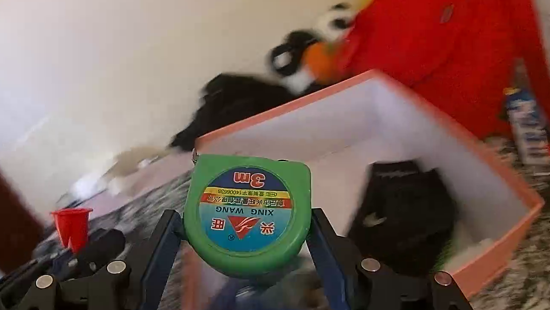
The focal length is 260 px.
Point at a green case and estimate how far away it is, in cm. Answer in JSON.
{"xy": [247, 208], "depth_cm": 10.5}
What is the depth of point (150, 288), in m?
0.07
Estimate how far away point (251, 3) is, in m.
0.65
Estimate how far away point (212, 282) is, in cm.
23.0
